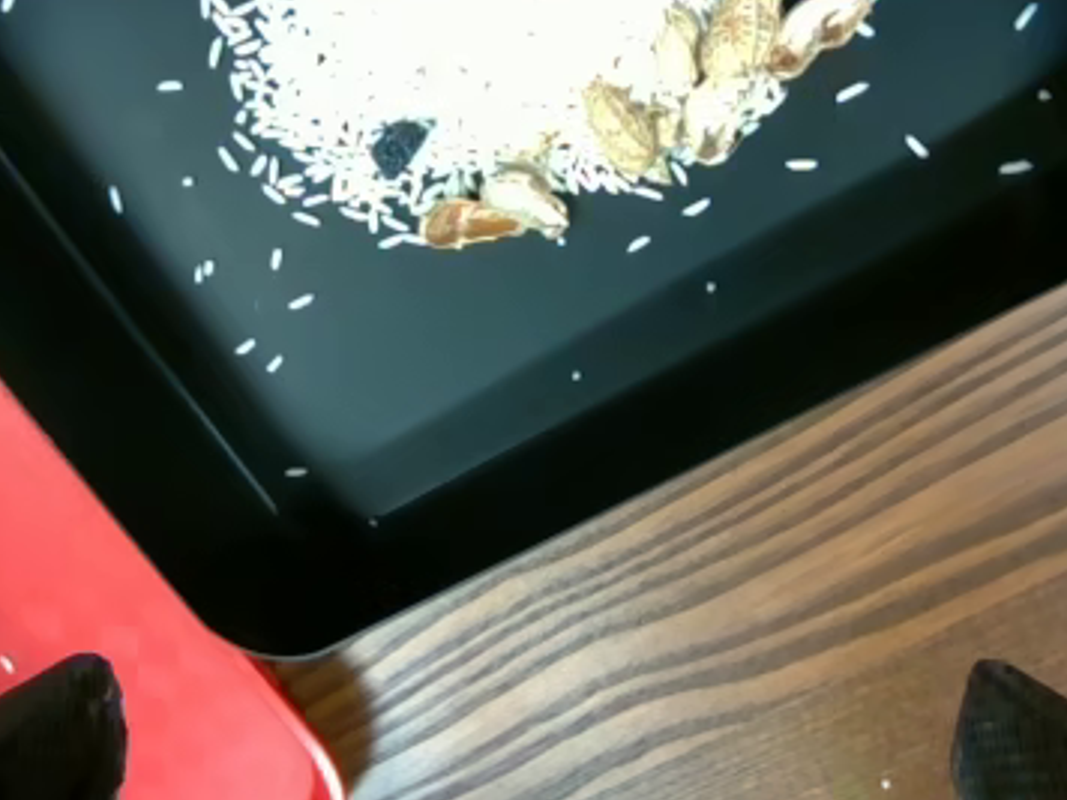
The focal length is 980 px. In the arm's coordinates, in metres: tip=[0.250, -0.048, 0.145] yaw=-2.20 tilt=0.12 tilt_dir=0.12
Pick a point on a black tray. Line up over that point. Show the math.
Black tray: pixel (840, 262)
Going straight down, the gripper lands at: (592, 283)
Offset right in the image ~ 0.059 m
Offset up in the image ~ 0.007 m
Image right, in the arm's axes = (cos(yaw), sin(yaw)) = (cos(-2.20), sin(-2.20)) = (-0.589, -0.808)
Image up, in the arm's axes = (-sin(yaw), cos(yaw)) = (0.808, -0.589)
Move = offset right * image right + offset up * image up = 0.059 * (-0.589, -0.808) + 0.007 * (0.808, -0.589) = (-0.029, -0.052) m
Goal = tip + move = (0.250, -0.048) + (-0.029, -0.052) = (0.221, -0.100) m
Length of the move = sqrt((-0.029)**2 + (-0.052)**2) = 0.060 m
Lined up already (within 0.02 m)? 0.060 >= 0.02, so no
